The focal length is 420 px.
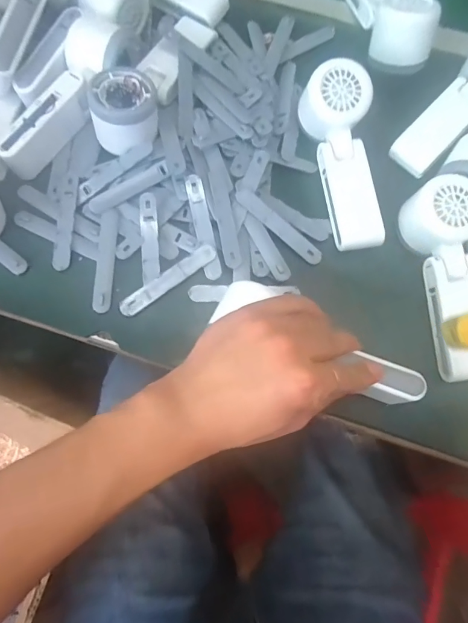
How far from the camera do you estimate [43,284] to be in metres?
0.36

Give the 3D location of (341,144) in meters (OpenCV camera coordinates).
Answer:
(0.097, -0.152, 0.385)

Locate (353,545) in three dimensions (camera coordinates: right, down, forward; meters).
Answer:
(0.140, 0.274, 0.495)

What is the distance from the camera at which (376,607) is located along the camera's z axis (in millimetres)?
451

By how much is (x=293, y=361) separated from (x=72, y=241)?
0.764 ft

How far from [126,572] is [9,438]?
9.47 inches

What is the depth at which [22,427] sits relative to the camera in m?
0.53

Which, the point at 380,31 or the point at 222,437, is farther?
the point at 380,31

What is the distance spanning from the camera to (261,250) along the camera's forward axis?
36.9cm

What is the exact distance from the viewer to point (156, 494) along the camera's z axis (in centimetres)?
46.7

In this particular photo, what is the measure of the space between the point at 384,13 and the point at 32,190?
1.199 feet

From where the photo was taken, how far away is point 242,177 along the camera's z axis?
1.258ft

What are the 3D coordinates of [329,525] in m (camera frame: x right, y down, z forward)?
(0.116, 0.259, 0.512)

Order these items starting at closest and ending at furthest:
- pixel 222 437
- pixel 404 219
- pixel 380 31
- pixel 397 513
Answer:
pixel 222 437 → pixel 404 219 → pixel 380 31 → pixel 397 513

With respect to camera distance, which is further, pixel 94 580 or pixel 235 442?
pixel 94 580

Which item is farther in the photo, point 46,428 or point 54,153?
point 46,428

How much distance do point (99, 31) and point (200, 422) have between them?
1.207ft

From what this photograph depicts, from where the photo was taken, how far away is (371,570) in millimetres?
476

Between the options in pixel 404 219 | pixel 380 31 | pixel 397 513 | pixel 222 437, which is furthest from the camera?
pixel 397 513

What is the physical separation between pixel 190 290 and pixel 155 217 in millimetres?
73

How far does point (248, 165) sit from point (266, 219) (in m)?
0.06

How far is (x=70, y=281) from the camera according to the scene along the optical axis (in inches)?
14.33

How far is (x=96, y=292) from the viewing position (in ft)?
1.18
